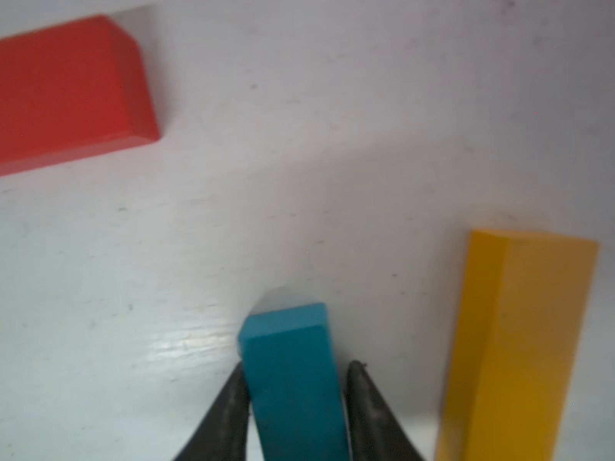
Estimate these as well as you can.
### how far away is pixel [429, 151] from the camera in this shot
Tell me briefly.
Roughly 3.3 inches from the viewpoint.

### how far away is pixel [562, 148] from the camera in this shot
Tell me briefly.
Roughly 3.4 inches from the viewpoint.

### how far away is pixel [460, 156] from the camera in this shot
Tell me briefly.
Roughly 3.3 inches from the viewpoint.

